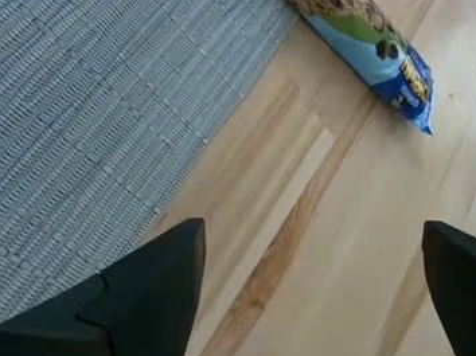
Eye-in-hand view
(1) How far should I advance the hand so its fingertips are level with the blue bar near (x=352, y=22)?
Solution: 10.2 centimeters
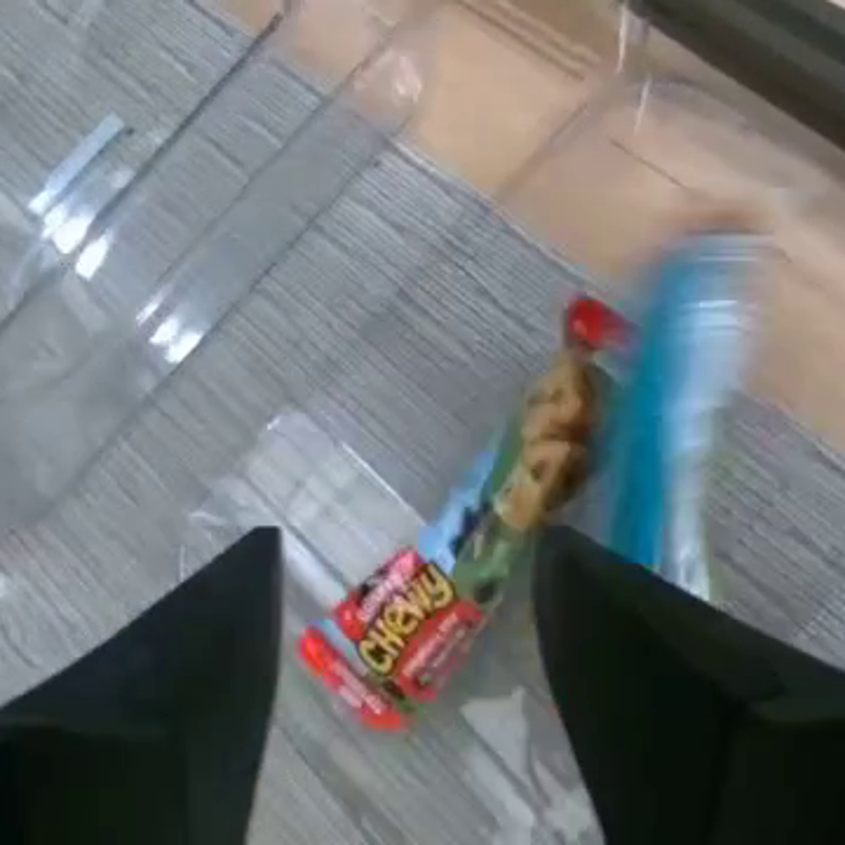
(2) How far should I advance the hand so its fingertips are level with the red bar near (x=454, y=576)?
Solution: 8.6 centimeters
